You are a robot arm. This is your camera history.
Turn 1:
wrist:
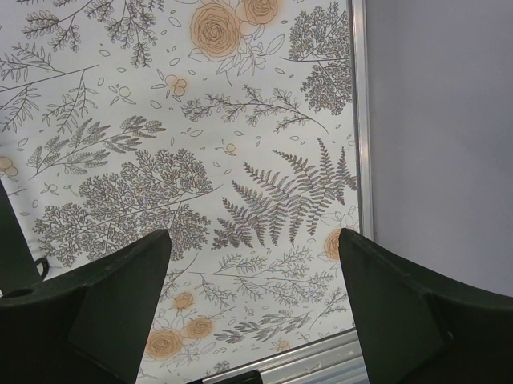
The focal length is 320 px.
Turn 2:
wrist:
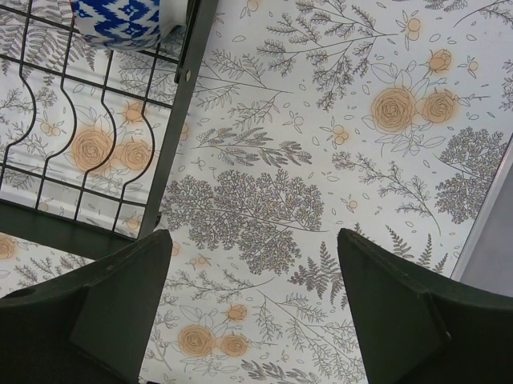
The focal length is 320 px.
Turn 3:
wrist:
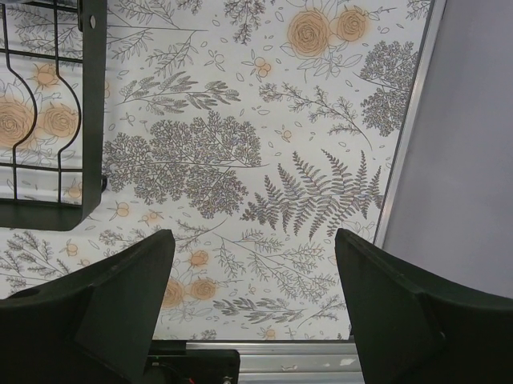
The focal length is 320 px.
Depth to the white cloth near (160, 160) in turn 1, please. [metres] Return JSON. {"result_m": 0.265}
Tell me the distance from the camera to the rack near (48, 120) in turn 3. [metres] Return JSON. {"result_m": 0.280}
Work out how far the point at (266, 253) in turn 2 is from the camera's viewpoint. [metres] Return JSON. {"result_m": 0.312}
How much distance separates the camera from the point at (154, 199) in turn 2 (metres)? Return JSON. {"result_m": 0.247}
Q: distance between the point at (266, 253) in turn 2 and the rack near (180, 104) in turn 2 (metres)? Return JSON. {"result_m": 0.162}
